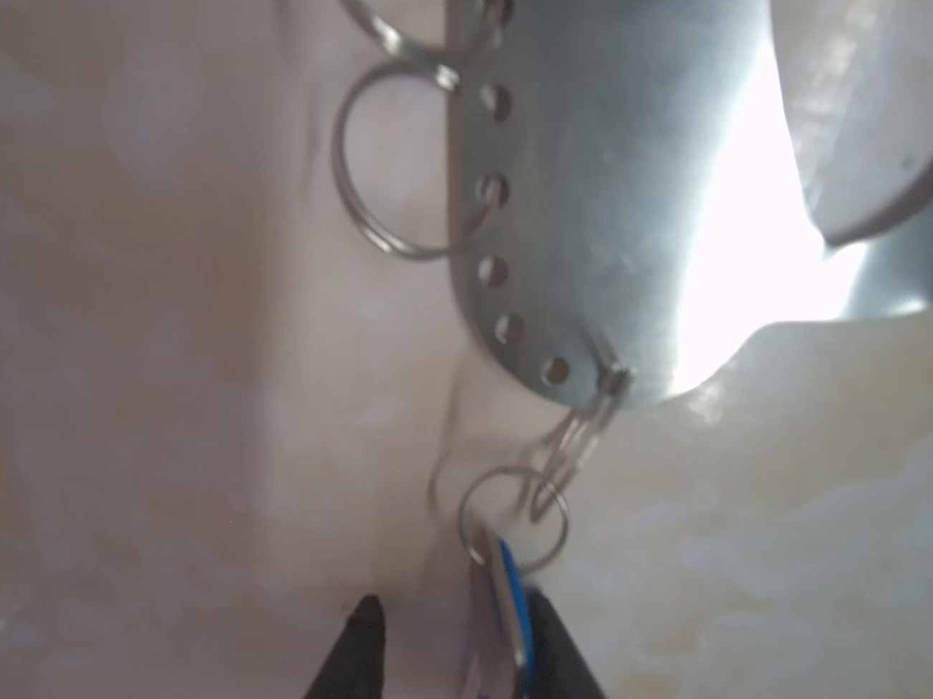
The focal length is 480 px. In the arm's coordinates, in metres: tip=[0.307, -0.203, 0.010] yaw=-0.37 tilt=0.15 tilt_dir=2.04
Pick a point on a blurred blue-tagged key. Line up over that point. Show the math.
Blurred blue-tagged key: pixel (500, 634)
Spot straight below the gripper: (448, 607)
Gap right in the picture ~ 0.010 m
Gap up in the picture ~ 0.009 m (measured in the arm's xy plane; from this camera angle, the point appears below the landing spot)
Picture right, in the arm's axes = (cos(yaw), sin(yaw)) = (cos(-0.37), sin(-0.37)) = (0.932, -0.362)
Picture up, in the arm's axes = (-sin(yaw), cos(yaw)) = (0.362, 0.932)
Move = gap right * picture right + gap up * picture up = 0.010 * (0.932, -0.362) + 0.009 * (0.362, 0.932) = (0.013, 0.005) m
Target = tip + move = (0.307, -0.203) + (0.013, 0.005) = (0.320, -0.198) m
Distance to move = sqrt(0.013**2 + 0.005**2) = 0.014 m
Lined up before the move (within 0.02 m)? 0.014 < 0.02, so yes
